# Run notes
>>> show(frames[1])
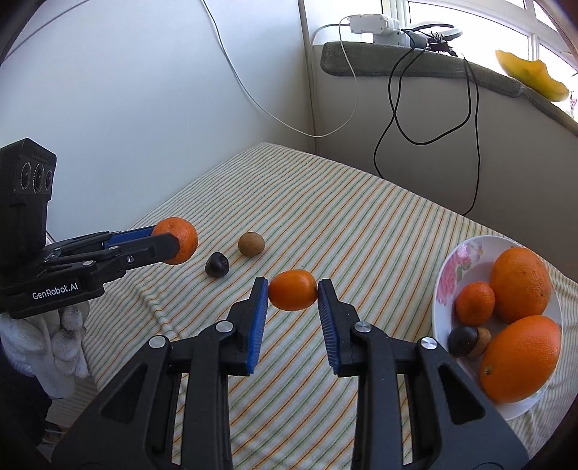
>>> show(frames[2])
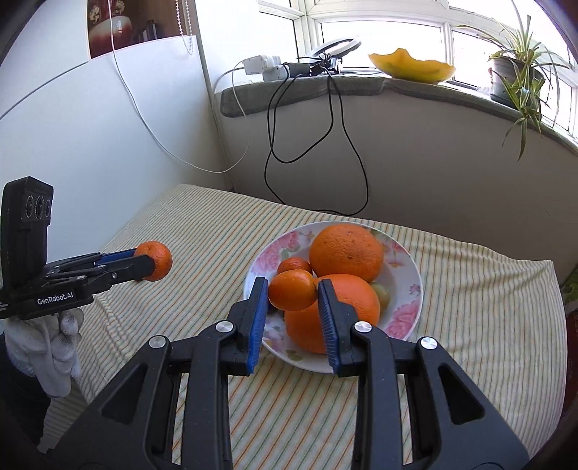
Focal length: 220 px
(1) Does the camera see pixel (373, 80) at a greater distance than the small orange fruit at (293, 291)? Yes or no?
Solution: yes
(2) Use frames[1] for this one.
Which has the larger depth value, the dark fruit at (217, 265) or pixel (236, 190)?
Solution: pixel (236, 190)
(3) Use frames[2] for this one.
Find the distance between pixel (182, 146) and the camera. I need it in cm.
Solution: approx. 50.3 cm
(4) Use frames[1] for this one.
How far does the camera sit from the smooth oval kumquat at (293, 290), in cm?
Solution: approx. 10.3 cm
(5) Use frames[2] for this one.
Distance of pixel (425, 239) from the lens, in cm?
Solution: approx. 26.3 cm
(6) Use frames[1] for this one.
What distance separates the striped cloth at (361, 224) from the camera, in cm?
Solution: approx. 23.3 cm
